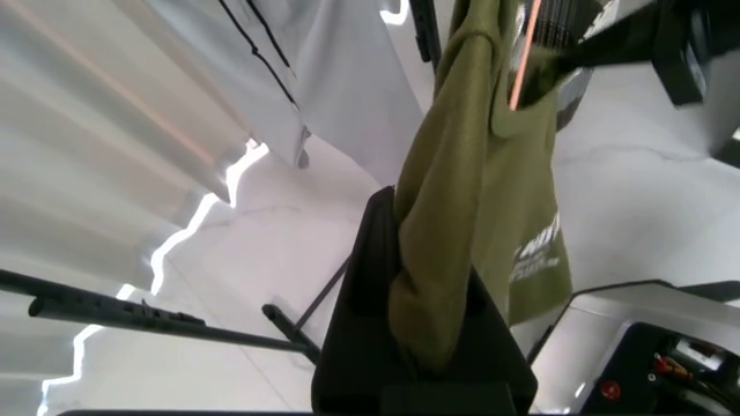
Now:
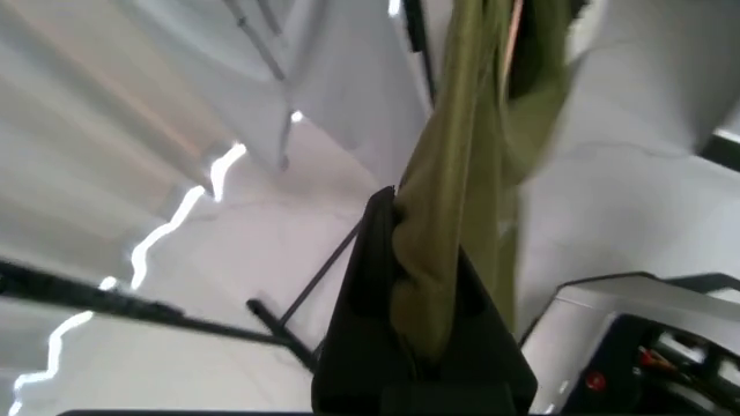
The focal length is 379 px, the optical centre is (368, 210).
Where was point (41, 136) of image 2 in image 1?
[63, 150]
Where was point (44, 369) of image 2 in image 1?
[69, 373]
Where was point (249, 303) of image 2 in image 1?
[264, 308]
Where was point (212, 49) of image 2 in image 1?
[230, 72]
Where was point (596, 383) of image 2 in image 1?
[611, 391]
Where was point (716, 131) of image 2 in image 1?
[735, 134]
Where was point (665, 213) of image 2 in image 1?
[681, 217]
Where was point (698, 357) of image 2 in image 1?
[715, 365]
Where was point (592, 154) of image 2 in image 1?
[605, 157]
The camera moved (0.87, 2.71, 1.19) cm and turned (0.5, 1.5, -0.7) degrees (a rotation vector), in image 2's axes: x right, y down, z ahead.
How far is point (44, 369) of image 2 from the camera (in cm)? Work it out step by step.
In image 1: (69, 373)
Lens distortion: small
Corrected for the turn = (69, 373) rotated by (-0.5, -1.5, 0.7) degrees = (49, 377)
Shift in y = 377 − 369 = 8 px, too small to triangulate
Estimated depth ≈ 123.9 cm
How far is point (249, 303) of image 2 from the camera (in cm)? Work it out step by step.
In image 1: (264, 308)
Lens distortion: small
Corrected for the turn = (264, 308) rotated by (-0.5, -1.5, 0.7) degrees = (252, 311)
Shift in y = 311 − 303 = 8 px, too small to triangulate
Estimated depth ≈ 112.9 cm
